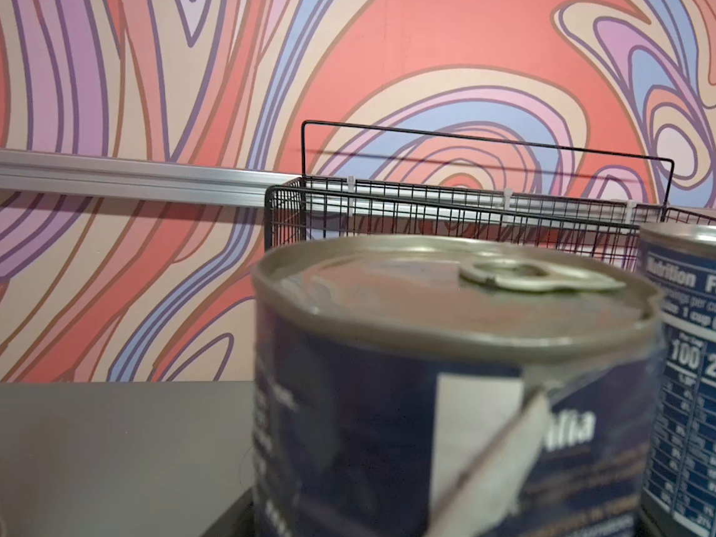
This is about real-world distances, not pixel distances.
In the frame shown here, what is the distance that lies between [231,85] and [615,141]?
1.301ft

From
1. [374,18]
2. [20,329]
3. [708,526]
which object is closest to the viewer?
[708,526]

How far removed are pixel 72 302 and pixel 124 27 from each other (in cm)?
24.0

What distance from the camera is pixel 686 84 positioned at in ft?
1.318

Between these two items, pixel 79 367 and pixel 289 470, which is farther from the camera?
pixel 79 367

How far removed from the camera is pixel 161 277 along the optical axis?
0.460 metres

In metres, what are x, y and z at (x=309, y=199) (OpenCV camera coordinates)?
(-0.039, -0.057, 0.391)

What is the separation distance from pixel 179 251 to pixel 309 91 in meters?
0.193

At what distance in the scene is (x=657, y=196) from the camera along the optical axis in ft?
1.400

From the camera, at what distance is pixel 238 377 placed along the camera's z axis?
48.0 cm

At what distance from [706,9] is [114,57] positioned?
586 millimetres

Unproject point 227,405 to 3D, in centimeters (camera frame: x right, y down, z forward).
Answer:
(-6.6, 6.9, 24.4)

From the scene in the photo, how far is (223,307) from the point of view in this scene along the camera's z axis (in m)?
0.466

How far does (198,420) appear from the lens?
229mm

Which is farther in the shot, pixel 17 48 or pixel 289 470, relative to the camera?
pixel 17 48

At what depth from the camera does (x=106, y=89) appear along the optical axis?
42.5 centimetres

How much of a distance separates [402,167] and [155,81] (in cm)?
23.2

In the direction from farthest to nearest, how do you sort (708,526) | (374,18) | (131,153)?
(131,153), (374,18), (708,526)

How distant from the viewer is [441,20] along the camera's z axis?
1.330 ft

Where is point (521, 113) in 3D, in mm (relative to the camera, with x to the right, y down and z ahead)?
(173, -153, 419)

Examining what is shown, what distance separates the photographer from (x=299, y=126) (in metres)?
0.429
